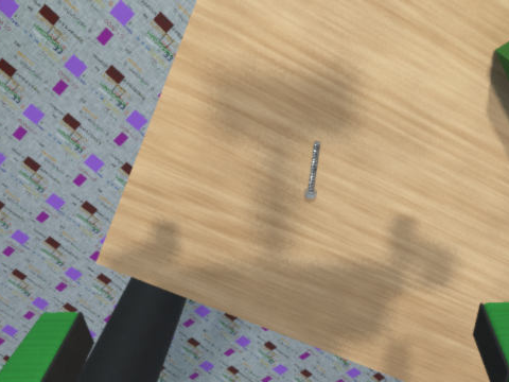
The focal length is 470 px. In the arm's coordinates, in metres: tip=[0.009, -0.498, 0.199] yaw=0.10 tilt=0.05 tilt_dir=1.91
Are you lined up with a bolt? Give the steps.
Bolt: at (314, 166)
Going straight down, the gripper lands at: (297, 153)
Error right in the picture ~ 0.008 m
Error up in the picture ~ -0.004 m
Picture right, in the arm's axes = (cos(yaw), sin(yaw)) = (cos(0.10), sin(0.10)) = (0.995, 0.100)
Picture up, in the arm's axes = (-sin(yaw), cos(yaw)) = (-0.100, 0.995)
Move = error right * picture right + error up * picture up = 0.008 * (0.995, 0.100) + (-0.004) * (-0.100, 0.995) = (0.008, -0.003) m
Goal = tip + move = (0.009, -0.498) + (0.008, -0.003) = (0.017, -0.501) m
Length of the move = sqrt(0.008**2 + (-0.003)**2) = 0.009 m
Lined up (within 0.02 m)? 0.009 < 0.02, so yes
